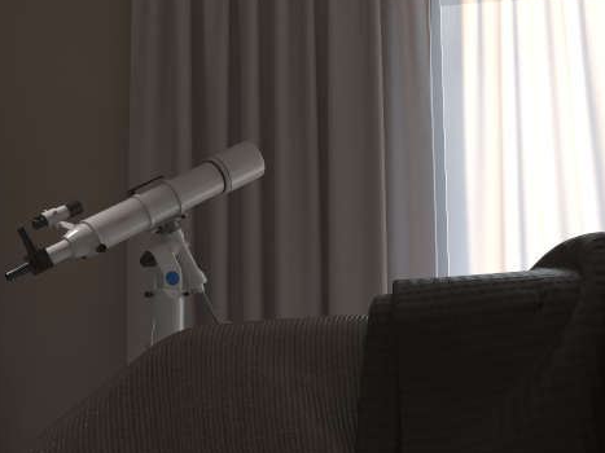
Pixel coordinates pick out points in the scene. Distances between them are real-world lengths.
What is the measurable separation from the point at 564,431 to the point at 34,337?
3.68m

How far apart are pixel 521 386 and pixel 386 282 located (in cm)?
316

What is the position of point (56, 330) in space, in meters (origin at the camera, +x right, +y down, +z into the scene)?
(-0.83, 0.36, 4.10)

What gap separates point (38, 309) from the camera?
4.13 m

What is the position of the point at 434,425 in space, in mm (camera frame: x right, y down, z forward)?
(73, 111, 632)

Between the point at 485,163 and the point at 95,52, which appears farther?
the point at 95,52

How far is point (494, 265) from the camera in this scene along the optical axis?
385 cm

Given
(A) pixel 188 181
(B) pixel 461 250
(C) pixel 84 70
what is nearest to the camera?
(A) pixel 188 181

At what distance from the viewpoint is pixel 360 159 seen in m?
3.92

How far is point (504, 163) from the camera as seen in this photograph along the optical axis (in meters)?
3.98

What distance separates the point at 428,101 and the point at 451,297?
334cm

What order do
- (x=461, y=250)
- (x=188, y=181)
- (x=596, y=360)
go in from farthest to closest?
(x=461, y=250) > (x=188, y=181) > (x=596, y=360)

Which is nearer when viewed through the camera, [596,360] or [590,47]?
[596,360]

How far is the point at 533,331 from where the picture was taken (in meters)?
0.65

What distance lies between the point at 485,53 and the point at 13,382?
1980mm

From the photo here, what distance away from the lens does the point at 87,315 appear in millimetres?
4101

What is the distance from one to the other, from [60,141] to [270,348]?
363 cm

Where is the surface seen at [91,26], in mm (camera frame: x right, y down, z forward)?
(-739, -715, 4297)

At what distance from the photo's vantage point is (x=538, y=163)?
3.92 metres

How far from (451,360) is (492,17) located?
3.51 m

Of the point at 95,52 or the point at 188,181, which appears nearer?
the point at 188,181

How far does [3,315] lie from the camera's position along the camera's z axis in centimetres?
414

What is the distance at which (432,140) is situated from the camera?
3940 mm
